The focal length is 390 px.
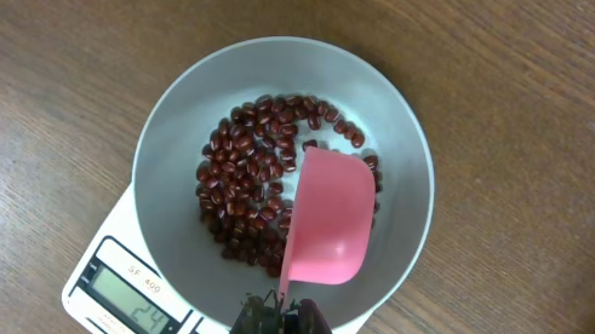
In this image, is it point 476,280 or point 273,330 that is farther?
point 476,280

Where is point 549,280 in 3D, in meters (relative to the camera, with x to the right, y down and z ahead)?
(0.145, 0.065, 0.227)

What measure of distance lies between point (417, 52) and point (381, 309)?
0.154 meters

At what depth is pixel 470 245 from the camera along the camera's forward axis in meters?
0.231

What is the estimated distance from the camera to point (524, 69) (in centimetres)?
23.0

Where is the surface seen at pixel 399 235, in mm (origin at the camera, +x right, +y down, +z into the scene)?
(43, 29, 169)

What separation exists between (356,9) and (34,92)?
0.705 feet

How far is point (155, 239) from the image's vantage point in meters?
0.163

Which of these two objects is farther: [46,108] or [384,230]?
[46,108]

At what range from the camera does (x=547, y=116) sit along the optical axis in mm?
229

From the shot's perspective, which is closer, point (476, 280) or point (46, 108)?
point (476, 280)

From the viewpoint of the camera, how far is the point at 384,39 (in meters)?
0.237

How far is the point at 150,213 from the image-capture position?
0.538ft

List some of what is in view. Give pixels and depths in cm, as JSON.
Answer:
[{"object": "beans", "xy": [244, 182], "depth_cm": 19.5}, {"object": "pink spoon", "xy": [327, 219], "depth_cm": 12.3}, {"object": "scale", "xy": [129, 291], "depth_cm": 22.8}]

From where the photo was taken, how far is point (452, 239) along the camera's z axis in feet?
0.760

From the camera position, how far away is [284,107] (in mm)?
195

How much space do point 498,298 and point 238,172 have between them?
0.168 metres

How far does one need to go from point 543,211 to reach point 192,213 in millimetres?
197
